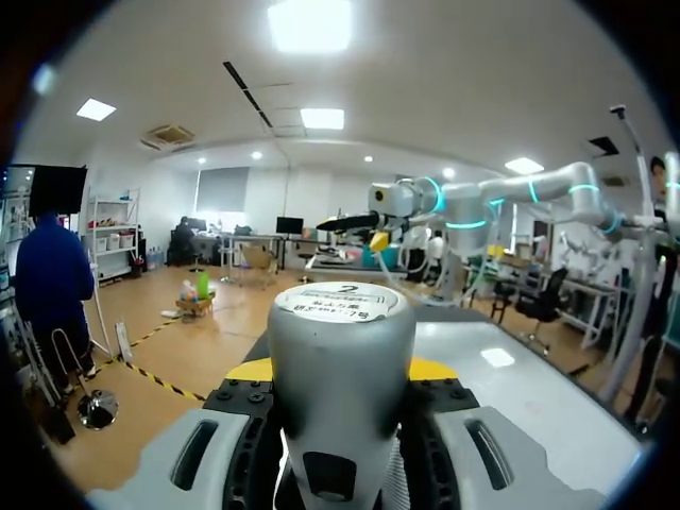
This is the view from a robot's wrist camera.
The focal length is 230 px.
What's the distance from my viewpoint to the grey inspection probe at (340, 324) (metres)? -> Around 0.06 m
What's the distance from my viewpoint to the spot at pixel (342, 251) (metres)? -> Around 1.77 m
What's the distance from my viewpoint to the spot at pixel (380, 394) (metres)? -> Around 0.07 m
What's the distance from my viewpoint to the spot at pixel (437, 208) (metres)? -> Around 0.50 m
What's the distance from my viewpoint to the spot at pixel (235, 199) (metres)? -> Around 4.68 m
